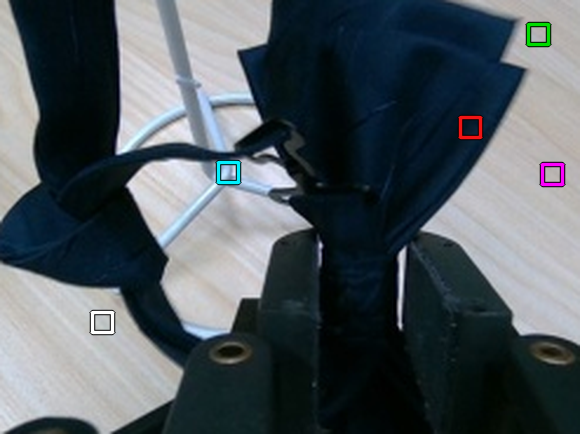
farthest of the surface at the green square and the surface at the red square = the surface at the green square
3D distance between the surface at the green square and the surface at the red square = 0.27 m
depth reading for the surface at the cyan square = 0.26 m
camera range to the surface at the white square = 0.23 m
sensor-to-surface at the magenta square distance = 0.27 m
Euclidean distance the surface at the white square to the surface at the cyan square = 0.09 m
